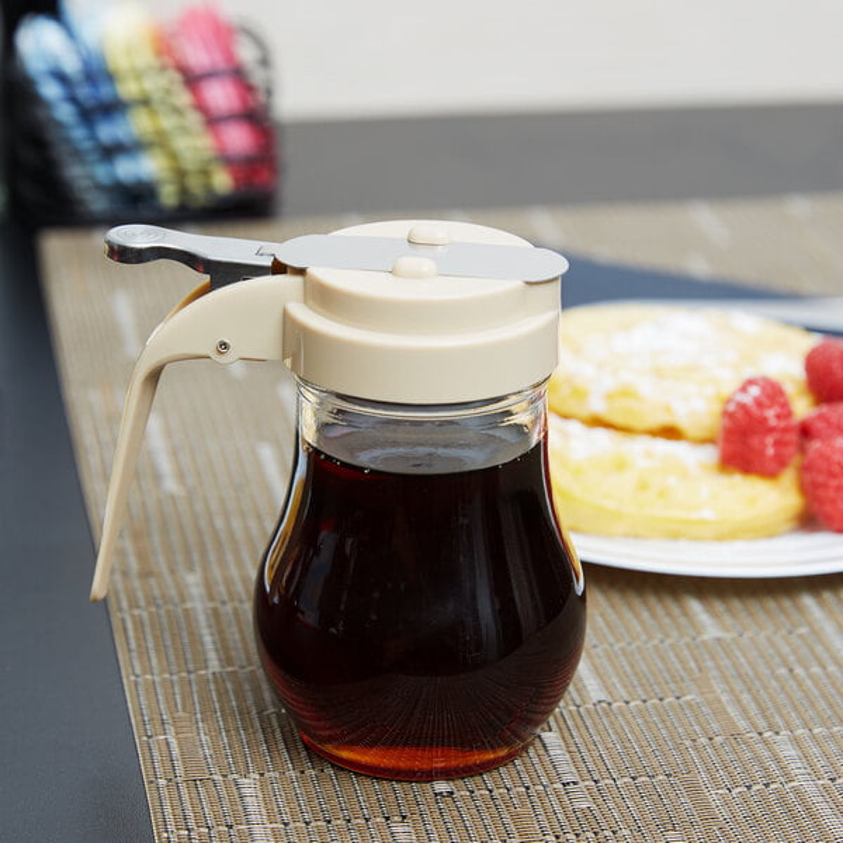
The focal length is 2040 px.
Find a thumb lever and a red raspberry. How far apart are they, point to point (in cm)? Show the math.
Thumb lever: at (191, 252), depth ≈ 44.4 cm
Red raspberry: at (759, 429), depth ≈ 54.6 cm
Offset in the image plane ≈ 14.6 cm
Depth offset = 54.6 - 44.4 = 10.2 cm
Total distance = √(offset in the image plane² + depth offset²) = √(14.6² + 10.2²) = 17.8 cm
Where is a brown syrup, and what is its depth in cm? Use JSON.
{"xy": [420, 613], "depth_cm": 44.2}
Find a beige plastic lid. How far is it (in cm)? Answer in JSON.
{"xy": [349, 322], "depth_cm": 42.8}
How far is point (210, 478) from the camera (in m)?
0.606
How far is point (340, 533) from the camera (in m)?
0.445
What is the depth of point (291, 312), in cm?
43.6
